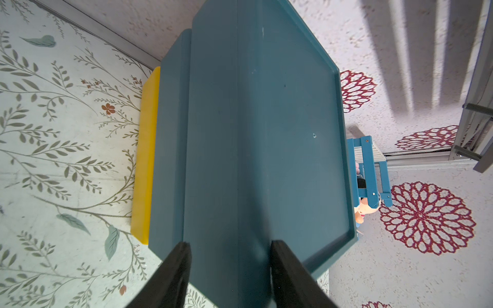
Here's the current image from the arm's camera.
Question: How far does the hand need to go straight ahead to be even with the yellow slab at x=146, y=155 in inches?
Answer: 4.9 inches

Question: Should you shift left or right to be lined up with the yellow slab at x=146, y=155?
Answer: Left

